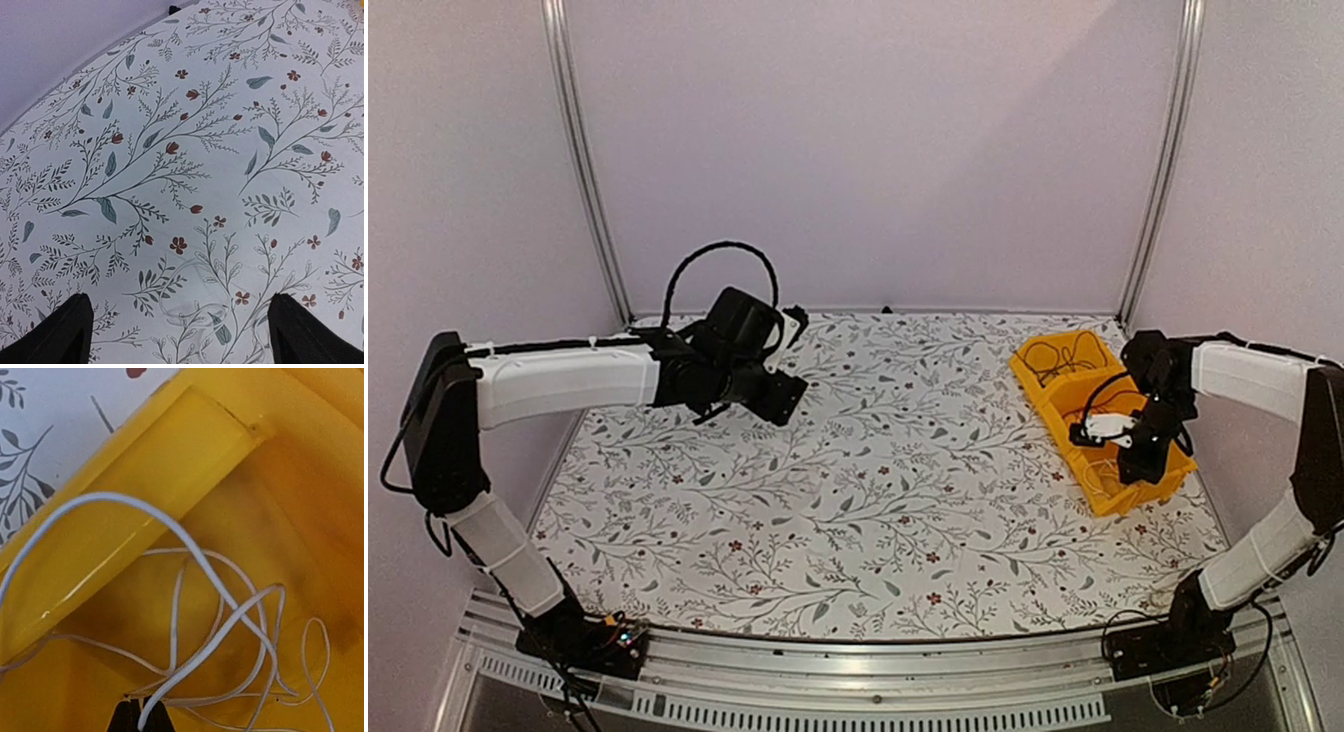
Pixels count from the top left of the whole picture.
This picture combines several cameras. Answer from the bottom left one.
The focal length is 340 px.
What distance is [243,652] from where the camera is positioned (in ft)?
0.514

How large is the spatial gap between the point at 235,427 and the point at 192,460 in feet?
0.036

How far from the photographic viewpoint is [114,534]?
0.235 feet

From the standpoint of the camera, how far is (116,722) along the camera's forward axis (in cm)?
7.9

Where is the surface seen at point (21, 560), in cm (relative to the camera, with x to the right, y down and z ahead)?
(-3.8, 0.3, 7.6)

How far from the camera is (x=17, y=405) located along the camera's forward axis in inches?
3.63

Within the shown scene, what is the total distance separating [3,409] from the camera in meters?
0.092

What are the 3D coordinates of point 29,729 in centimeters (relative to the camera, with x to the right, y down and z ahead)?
(-4.4, 5.5, 8.6)

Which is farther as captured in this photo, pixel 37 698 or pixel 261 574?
pixel 261 574

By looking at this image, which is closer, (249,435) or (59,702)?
(249,435)

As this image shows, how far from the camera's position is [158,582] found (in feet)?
0.425

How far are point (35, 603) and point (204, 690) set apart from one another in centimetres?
11.1

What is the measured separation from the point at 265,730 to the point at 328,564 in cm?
9.6

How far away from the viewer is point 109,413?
101mm

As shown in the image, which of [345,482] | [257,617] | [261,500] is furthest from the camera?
[257,617]

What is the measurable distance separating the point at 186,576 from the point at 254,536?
0.099 feet

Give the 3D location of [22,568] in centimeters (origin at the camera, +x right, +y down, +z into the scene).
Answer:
(-3.9, 0.5, 7.8)

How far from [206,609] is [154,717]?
64mm

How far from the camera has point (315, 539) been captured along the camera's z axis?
113mm

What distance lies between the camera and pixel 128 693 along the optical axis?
0.465 ft

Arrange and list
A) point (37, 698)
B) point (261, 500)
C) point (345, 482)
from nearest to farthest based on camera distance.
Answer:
point (345, 482) < point (37, 698) < point (261, 500)

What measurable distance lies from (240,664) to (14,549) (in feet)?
0.393

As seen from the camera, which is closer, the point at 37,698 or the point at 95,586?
the point at 95,586
